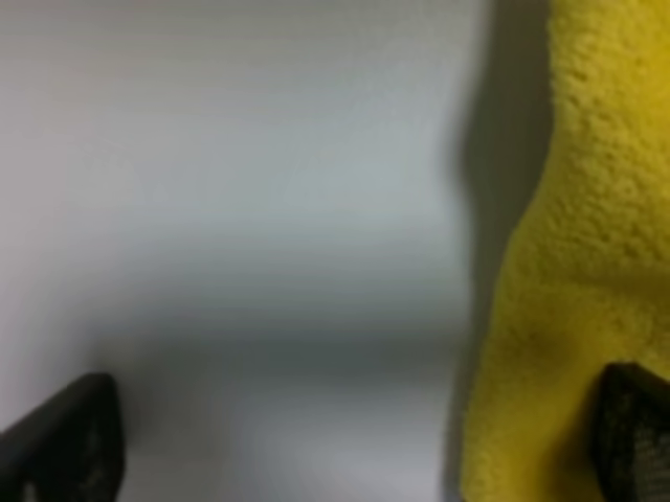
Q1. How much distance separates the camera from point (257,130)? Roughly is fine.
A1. 0.10 m

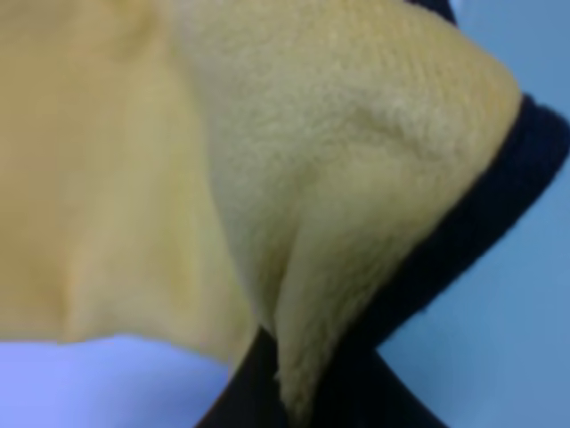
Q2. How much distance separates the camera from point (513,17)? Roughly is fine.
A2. 0.28 m

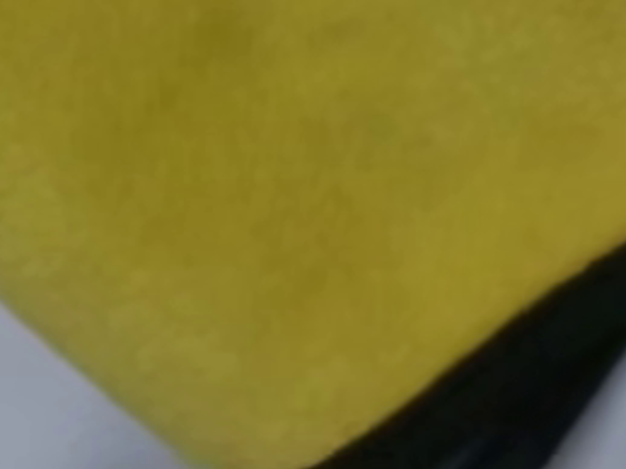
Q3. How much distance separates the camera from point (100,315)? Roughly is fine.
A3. 0.19 m

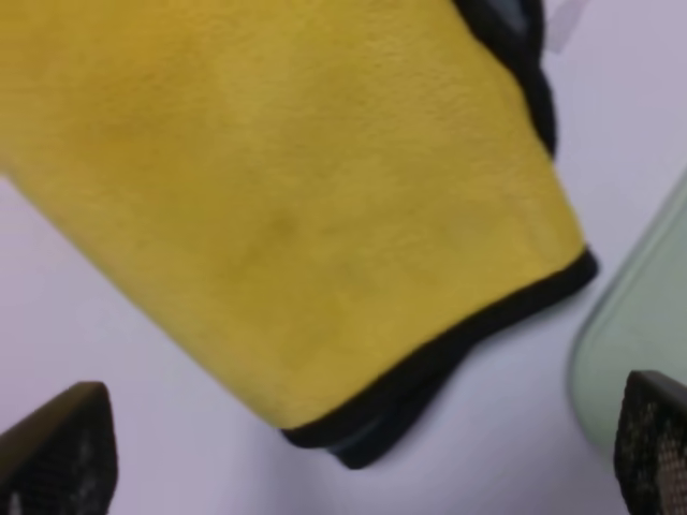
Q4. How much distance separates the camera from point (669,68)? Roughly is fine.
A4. 0.22 m

